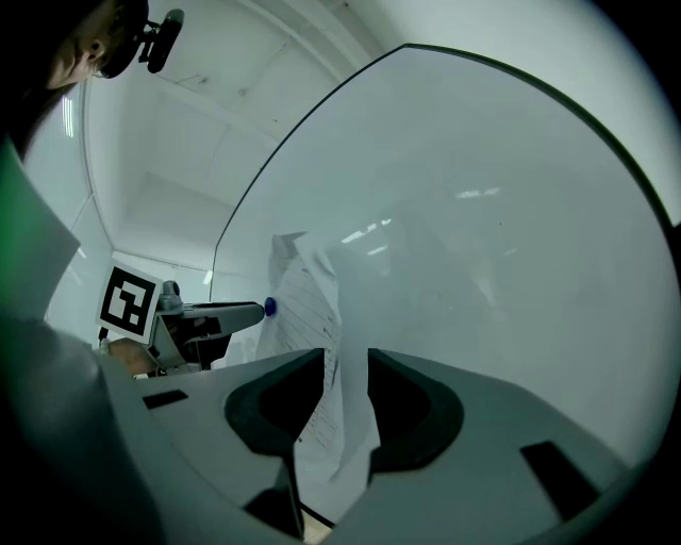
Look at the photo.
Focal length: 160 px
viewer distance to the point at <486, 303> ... 77 mm
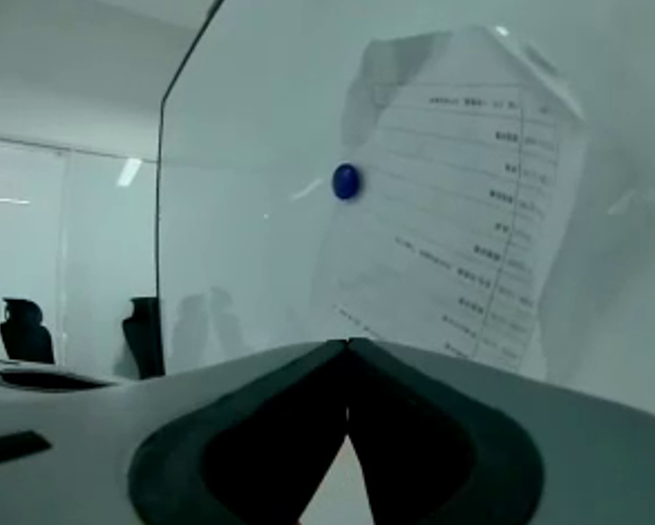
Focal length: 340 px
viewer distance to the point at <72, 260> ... 2454 mm
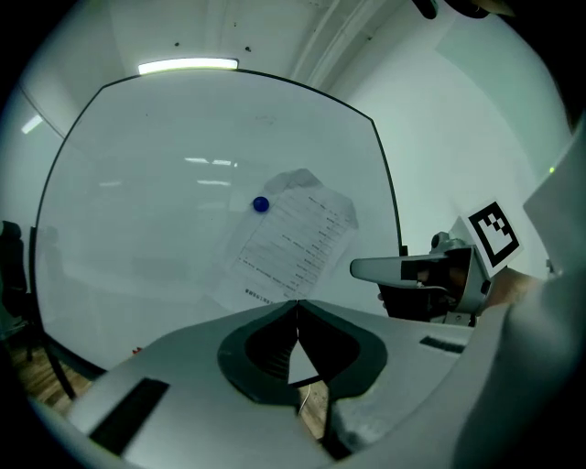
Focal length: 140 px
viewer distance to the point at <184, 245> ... 200 mm
